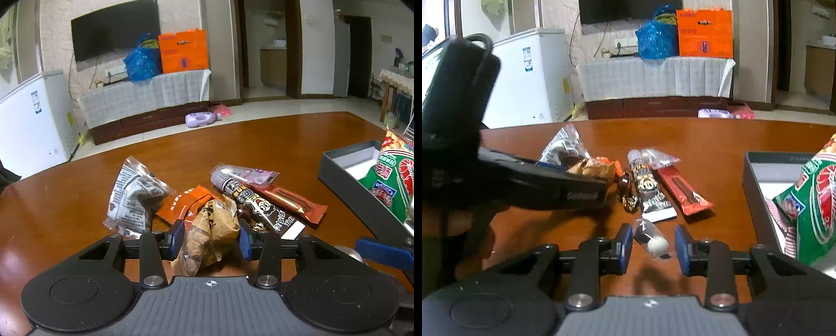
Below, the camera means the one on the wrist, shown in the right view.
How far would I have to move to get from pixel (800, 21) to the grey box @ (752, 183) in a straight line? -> 389 centimetres
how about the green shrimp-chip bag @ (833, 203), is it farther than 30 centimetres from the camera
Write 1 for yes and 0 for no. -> 0
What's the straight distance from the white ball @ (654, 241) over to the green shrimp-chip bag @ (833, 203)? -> 13 centimetres
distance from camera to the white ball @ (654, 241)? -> 12 centimetres
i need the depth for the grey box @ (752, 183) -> 21 centimetres
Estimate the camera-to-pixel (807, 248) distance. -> 14 centimetres
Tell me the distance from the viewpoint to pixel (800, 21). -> 238 centimetres
